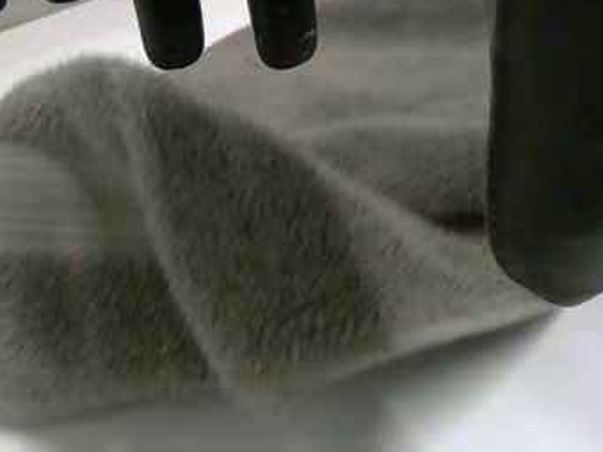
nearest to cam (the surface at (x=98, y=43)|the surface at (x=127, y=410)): The surface at (x=127, y=410)
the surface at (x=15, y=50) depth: 67.6 centimeters
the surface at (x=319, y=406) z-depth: 22.3 centimeters
